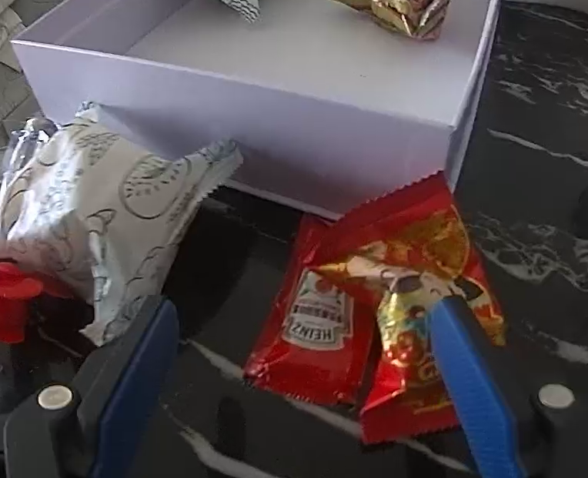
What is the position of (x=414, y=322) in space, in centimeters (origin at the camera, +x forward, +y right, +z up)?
(13.1, 3.4, -2.4)

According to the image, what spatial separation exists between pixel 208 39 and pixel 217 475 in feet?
0.816

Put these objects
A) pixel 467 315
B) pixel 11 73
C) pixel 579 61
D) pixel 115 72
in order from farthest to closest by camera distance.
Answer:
pixel 11 73 → pixel 579 61 → pixel 115 72 → pixel 467 315

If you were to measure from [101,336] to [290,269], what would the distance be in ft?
0.238

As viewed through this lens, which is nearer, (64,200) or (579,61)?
(64,200)

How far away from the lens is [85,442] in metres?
0.069

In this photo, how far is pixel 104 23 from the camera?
0.256 metres

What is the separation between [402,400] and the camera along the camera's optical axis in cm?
13.2

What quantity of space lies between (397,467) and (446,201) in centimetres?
8.7

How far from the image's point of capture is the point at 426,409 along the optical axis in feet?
0.446

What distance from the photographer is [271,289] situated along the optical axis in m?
0.175

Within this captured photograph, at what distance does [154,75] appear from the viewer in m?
0.170

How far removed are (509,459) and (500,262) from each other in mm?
116

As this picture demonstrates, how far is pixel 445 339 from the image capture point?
0.108 metres

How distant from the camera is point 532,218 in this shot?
0.594ft

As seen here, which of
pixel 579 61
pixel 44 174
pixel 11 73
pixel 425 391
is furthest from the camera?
pixel 11 73

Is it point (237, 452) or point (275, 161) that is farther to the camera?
point (275, 161)

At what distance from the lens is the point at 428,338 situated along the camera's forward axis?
129 mm

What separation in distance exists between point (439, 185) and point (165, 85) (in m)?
0.108

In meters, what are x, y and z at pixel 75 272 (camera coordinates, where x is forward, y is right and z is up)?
(0.160, -0.079, -0.014)

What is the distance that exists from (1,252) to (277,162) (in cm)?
11.5

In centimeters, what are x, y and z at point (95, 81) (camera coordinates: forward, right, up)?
(19.1, -9.0, 6.8)

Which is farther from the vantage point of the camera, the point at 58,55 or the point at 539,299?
the point at 58,55
